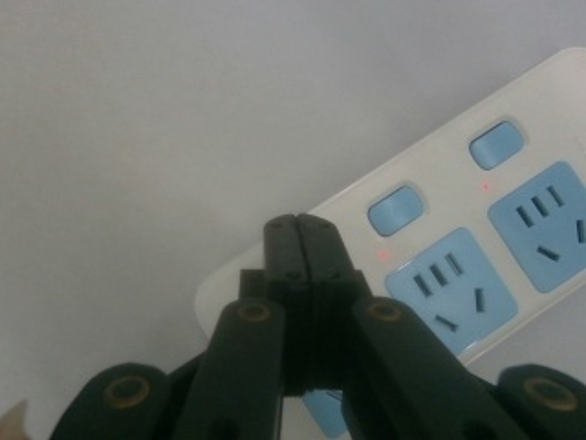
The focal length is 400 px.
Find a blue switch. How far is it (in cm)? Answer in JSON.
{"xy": [497, 143], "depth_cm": 13.5}
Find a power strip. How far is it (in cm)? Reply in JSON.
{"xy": [497, 215], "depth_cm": 13.2}
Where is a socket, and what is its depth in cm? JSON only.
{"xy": [552, 224], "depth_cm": 13.2}
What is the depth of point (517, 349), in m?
0.158
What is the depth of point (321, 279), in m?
0.080
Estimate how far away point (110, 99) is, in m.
0.163
